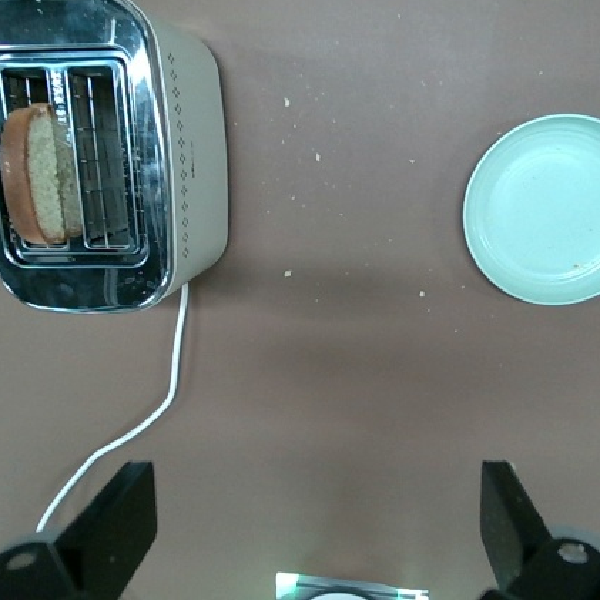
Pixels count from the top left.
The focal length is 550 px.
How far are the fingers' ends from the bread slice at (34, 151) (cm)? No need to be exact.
Looks like 35cm.
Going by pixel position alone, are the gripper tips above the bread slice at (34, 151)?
No.
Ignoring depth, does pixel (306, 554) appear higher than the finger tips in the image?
No.
